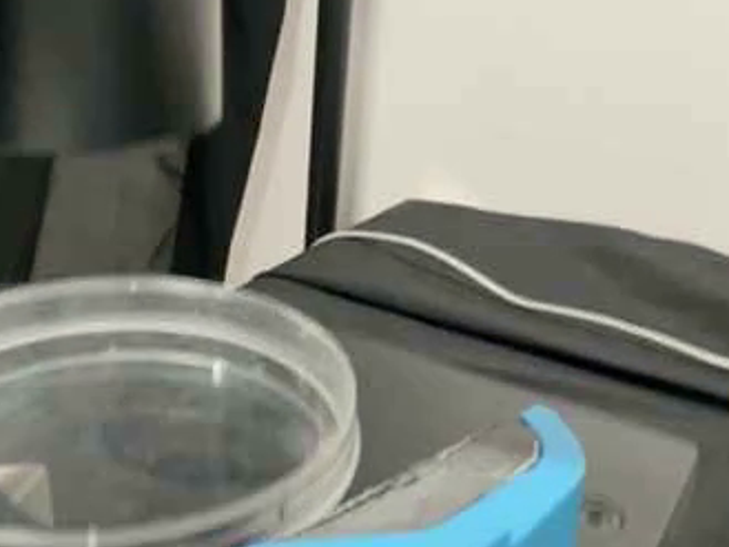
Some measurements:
1. Of the spot at (231,158) and the spot at (714,277), which has the smaller depth? Reply in plain English.
The nearer to the camera, of the spot at (231,158) and the spot at (714,277), is the spot at (714,277).
2. Estimate how far the stage at (461,388) lies from the spot at (681,421) in the physical scene. Reply in plain English.
Taking depth into account, the spot at (681,421) and the stage at (461,388) are 0.44 metres apart.
3. Checking: how far is the spot at (681,421) from my camera right now? Reply in plain English.
The picture puts the spot at (681,421) at a depth of 0.64 metres.
4. The stage at (461,388) or the spot at (267,45): which one is farther away from the camera? Reply in plain English.
Comparing the spot at (267,45) and the stage at (461,388), the more distant object is the spot at (267,45).
5. camera distance: the spot at (326,198) less than the spot at (14,9)?
no
6. Could you work out the distance between the spot at (107,224) and the spot at (326,198)? Reply in plain English.
Taking depth into account, the spot at (107,224) and the spot at (326,198) are 0.27 metres apart.
7. Please tell me the depth of the spot at (107,224) as seen from the camera. Reply in plain English.
Measured from the camera, the spot at (107,224) is 1.16 metres away.
